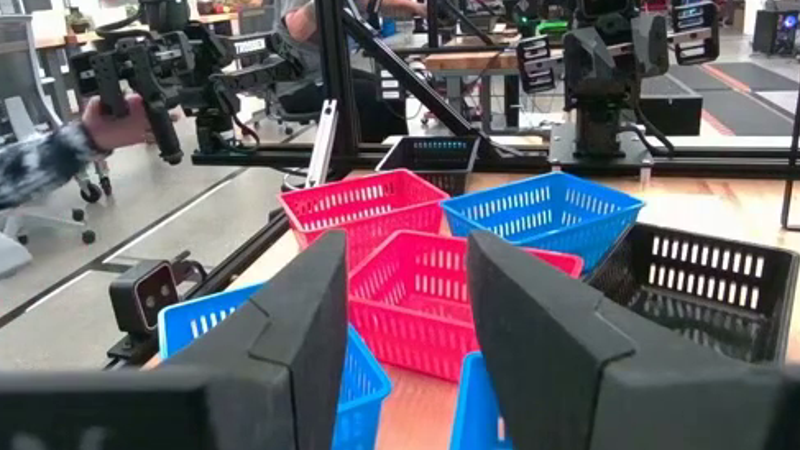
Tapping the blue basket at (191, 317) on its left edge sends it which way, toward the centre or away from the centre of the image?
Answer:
toward the centre
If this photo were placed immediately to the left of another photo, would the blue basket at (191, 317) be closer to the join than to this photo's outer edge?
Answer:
no
